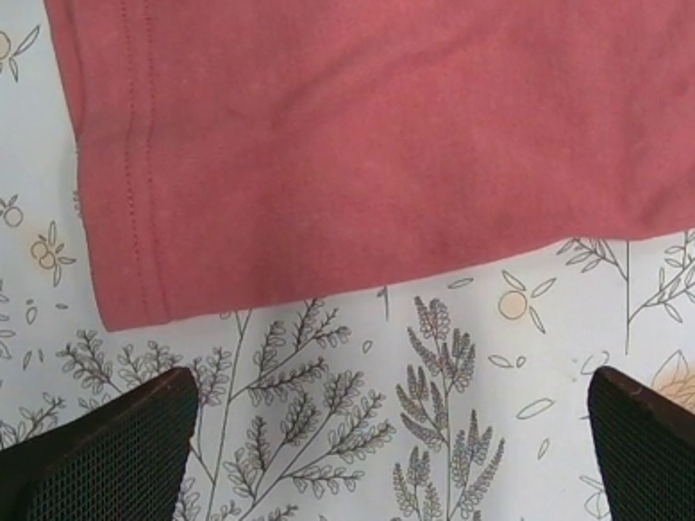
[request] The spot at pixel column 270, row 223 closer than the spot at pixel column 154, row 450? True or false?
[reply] False.
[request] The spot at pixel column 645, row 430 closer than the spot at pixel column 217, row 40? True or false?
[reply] True.
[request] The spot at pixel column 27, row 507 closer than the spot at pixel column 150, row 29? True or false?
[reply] True.
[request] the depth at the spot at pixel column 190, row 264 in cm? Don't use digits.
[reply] Twenty-two centimetres.
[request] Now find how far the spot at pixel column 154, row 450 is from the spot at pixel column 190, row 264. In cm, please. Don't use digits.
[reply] Ten centimetres.
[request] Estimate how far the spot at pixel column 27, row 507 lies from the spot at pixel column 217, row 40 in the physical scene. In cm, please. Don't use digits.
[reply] Seventeen centimetres.
